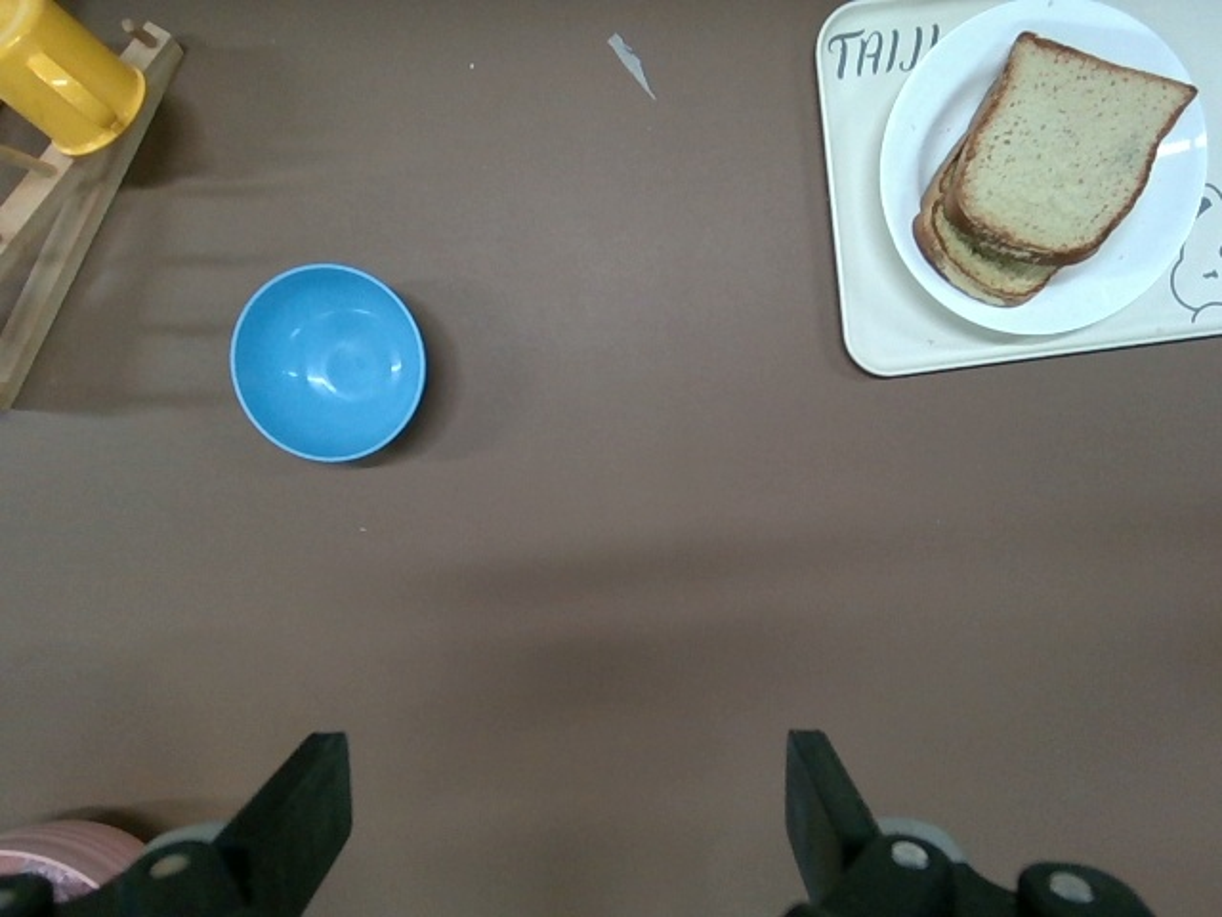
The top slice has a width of 11.2cm.
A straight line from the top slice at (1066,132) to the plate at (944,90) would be 9.7cm long.
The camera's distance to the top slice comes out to 47.5cm.
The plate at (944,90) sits 53.3cm from the camera.
